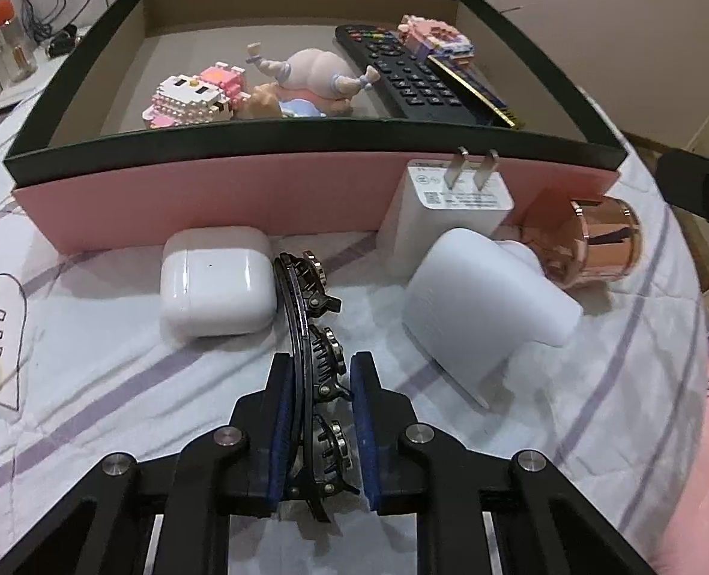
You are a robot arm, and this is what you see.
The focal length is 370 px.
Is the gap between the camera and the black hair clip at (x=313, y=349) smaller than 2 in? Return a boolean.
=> false
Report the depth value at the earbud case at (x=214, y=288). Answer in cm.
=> Looks like 11.9 cm.
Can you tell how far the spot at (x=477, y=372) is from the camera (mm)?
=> 113 mm.
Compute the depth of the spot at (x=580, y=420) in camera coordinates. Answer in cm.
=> Looks like 13.3 cm.
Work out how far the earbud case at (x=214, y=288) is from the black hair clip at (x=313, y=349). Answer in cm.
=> Around 3.9 cm, point to point.
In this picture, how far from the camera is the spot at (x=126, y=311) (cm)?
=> It's roughly 12.3 cm from the lens.
